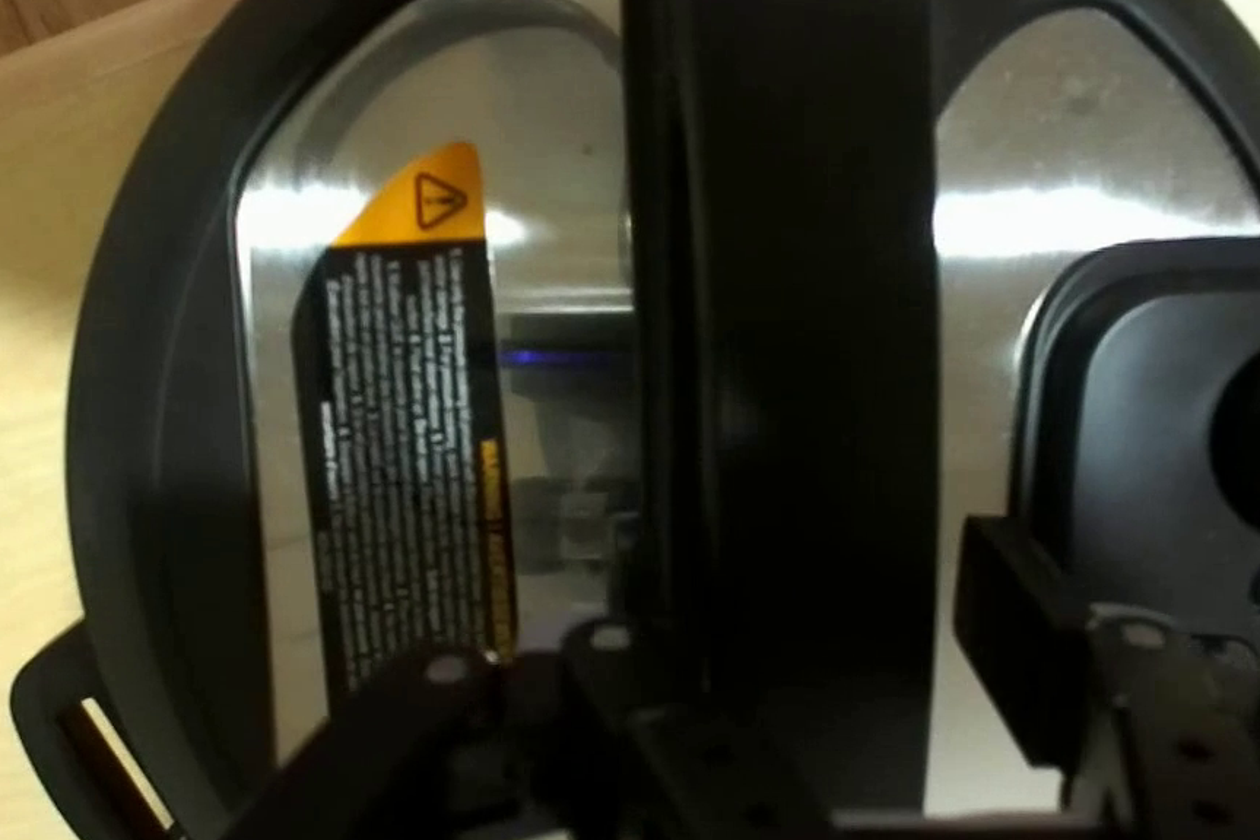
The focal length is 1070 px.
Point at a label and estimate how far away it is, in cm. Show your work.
Pixel: (393, 323)
Opposite edges: (302, 434), (501, 417)
Size in the image = √((501 − 302)² + (434 − 417)²) = 200 px
Physical size ≈ 3.4 cm
Depth = focal length × physical size / size in the image = 1070 × 3.4 / 200 = 18.2 cm
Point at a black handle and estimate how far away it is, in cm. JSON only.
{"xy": [88, 783], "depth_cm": 27.1}
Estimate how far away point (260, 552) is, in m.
0.185
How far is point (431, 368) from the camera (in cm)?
17.4
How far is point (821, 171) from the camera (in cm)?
13.9
